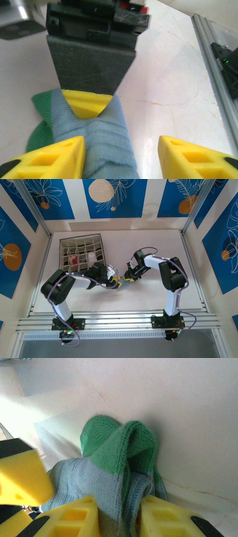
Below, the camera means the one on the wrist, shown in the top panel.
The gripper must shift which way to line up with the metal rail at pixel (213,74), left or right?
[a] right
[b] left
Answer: a
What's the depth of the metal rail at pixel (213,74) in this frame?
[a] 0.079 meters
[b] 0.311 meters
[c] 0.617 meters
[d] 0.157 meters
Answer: b
